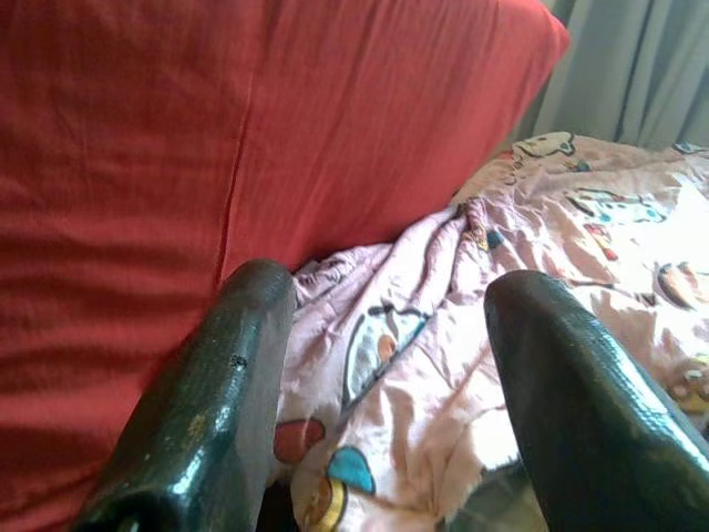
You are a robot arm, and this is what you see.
Operator: does point (x=627, y=188) sit closer to the lens than point (x=51, y=106) does
Options: Yes | No
Robot: No
Operator: does point (x=108, y=190) sit closer to the lens than point (x=33, y=409) does
Options: No | Yes
Robot: Yes
Operator: does point (x=127, y=381) sit closer to the lens than point (x=647, y=128) does
Options: Yes | No
Robot: Yes
Operator: Looking at this photo, what's the depth of point (x=157, y=126)?
Options: 0.27 m | 0.14 m | 0.07 m
Robot: 0.27 m
Operator: Give me the direct distance from point (x=647, y=128) to point (x=33, y=409).
Options: 0.38 m | 3.48 m | 1.66 m | 0.79 m
Robot: 1.66 m
